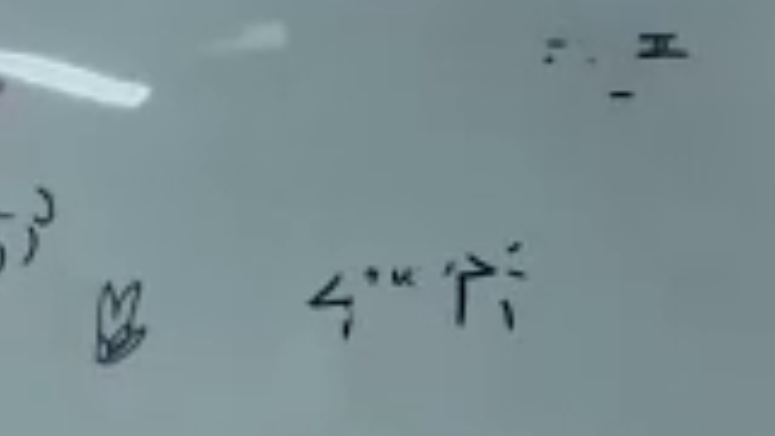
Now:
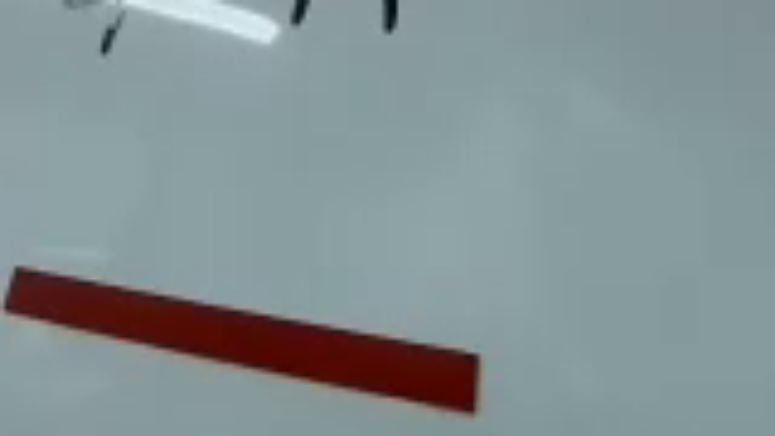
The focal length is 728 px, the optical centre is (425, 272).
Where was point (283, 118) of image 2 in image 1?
[461, 377]
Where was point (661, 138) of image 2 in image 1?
[641, 379]
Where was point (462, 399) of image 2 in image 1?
out of view
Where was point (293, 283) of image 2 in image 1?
out of view
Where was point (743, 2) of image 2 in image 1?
[674, 307]
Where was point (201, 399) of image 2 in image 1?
out of view
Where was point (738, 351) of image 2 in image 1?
out of view
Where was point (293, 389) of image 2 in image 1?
out of view
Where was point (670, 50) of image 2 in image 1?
[643, 335]
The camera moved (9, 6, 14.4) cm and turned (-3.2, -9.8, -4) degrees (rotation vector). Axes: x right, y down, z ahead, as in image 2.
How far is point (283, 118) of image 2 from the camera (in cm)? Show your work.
Match in image 1: (461, 377)
Lens distortion: small
Without the rotation = (461, 377) rotated by (3.2, 9.8, 4) degrees = (581, 344)
Disparity in x = 581 - 283 = 298 px
Pixels from centre = 581 - 425 = 156 px
Depth = (focal length * move right - pixels from centre * move ahead) / disparity = (728 * 9 - 156 * 14.4) / 298 = (6552 - 2246.4) / 298 = 4305.6 / 298 = 14.4 cm
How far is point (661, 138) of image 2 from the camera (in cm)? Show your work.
Match in image 1: (641, 379)
Lens distortion: small
Without the rotation = (641, 379) rotated by (3.2, 9.8, 4) degrees = (776, 364)
Disparity in y = 364 - 138 = 226 px
Pixels from centre = 364 - 272 = 92 px
Depth = (focal length * move down - pixels from centre * move ahead) / disparity = (728 * 6 - 92 * 14.4) / 226 = (4368 - 1324.8) / 226 = 3043.2 / 226 = 13.5 cm
